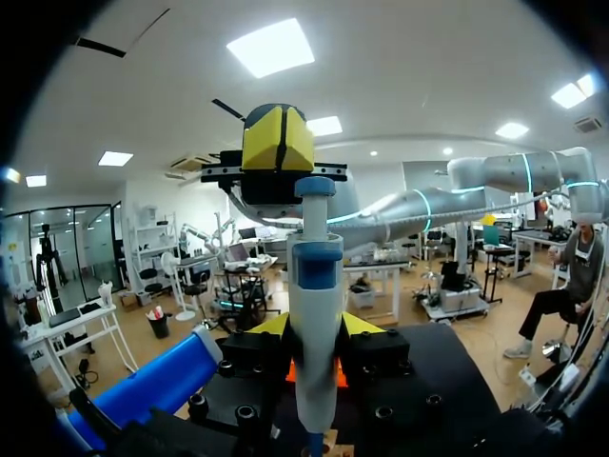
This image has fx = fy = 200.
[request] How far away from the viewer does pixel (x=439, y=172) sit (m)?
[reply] Its depth is about 1.881 m.
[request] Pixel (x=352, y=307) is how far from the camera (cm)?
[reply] About 245.1 cm.
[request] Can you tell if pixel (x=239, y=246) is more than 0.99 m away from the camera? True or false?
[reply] true
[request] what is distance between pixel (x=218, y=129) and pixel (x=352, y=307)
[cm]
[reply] approx 306.9 cm
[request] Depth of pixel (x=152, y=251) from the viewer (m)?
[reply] Close to 3.465 m.
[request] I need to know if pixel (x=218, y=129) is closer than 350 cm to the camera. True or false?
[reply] true
